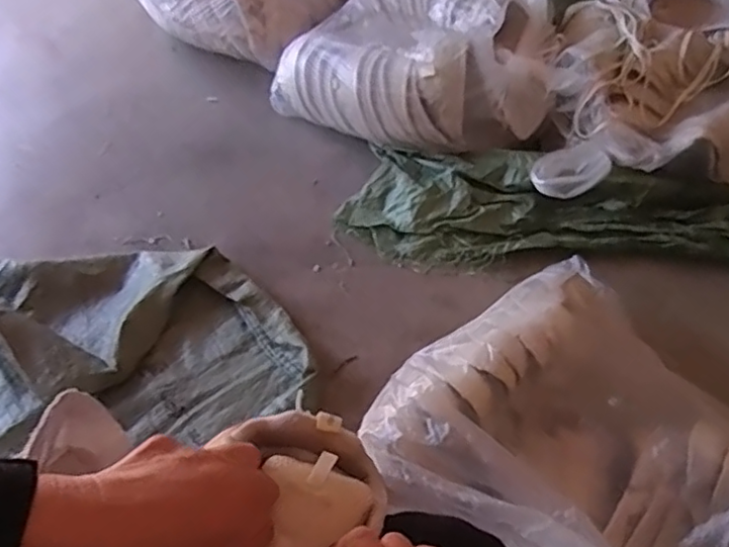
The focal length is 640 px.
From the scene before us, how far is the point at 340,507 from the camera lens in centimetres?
38.6

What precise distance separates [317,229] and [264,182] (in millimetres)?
152

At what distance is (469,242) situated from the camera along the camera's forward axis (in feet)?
3.449

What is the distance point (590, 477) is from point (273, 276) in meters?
0.575

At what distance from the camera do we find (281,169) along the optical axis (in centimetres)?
118.6

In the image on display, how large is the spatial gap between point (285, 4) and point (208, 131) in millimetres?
278

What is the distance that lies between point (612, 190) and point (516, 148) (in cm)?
18.8

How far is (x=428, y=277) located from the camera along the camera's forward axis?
1026mm

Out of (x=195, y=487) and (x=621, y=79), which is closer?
(x=195, y=487)

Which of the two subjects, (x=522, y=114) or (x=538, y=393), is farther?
(x=522, y=114)

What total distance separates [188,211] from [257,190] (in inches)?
4.71

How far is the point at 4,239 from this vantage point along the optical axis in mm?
1123

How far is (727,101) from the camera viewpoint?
103.5 centimetres

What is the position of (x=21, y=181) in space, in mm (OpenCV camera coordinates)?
(-580, -152, 1193)

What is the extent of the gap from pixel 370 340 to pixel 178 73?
747 millimetres

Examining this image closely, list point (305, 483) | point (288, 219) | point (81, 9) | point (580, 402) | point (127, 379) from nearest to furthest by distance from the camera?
point (305, 483)
point (580, 402)
point (127, 379)
point (288, 219)
point (81, 9)

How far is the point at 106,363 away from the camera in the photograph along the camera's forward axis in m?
0.925

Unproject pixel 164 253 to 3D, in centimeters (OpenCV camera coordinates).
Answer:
(-30.5, -2.8, 104.0)

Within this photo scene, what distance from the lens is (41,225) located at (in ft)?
3.731

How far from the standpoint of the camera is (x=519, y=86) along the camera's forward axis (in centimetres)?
113.6

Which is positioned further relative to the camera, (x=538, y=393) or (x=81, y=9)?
(x=81, y=9)

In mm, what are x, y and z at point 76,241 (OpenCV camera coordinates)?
(-464, -48, 1115)

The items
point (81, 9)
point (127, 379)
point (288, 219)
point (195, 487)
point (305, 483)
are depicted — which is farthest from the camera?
point (81, 9)
